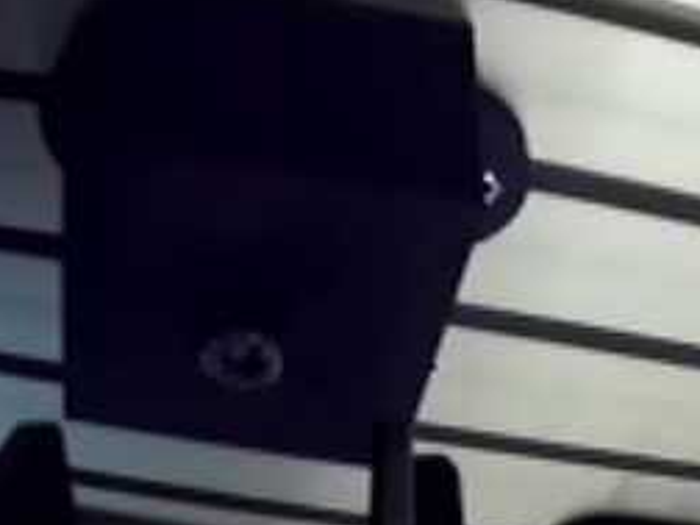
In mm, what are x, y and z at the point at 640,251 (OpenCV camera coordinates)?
(77, -3, 275)

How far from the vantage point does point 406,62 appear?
21.8 centimetres

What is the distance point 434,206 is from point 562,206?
3.57 inches

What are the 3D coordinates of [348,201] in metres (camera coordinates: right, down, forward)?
(0.000, -0.011, 0.186)

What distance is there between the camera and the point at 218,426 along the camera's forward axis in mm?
221

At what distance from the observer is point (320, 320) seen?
202mm

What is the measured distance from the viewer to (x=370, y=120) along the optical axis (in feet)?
0.652

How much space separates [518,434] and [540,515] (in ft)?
0.140

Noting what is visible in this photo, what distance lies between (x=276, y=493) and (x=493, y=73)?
6.65 inches

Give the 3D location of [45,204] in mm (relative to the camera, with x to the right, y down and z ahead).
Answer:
(-81, -16, 276)

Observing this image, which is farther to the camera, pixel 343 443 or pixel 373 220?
pixel 343 443

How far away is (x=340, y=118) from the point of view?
0.650 ft

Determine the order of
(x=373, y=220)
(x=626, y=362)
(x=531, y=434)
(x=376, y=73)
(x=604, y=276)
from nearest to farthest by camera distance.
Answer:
(x=373, y=220), (x=376, y=73), (x=604, y=276), (x=626, y=362), (x=531, y=434)

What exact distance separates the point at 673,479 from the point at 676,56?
0.158 m

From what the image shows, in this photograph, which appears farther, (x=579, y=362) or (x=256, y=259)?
(x=579, y=362)

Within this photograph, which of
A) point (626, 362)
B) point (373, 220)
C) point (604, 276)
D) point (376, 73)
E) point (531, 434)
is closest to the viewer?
point (373, 220)

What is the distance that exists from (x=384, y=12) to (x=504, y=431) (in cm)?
14.6

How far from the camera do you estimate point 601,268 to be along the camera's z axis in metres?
0.280

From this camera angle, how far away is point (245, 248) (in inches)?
7.60

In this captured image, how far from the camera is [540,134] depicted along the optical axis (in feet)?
0.834

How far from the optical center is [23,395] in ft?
1.063

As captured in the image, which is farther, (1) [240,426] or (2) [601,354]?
(2) [601,354]

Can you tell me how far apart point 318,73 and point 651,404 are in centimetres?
16.3
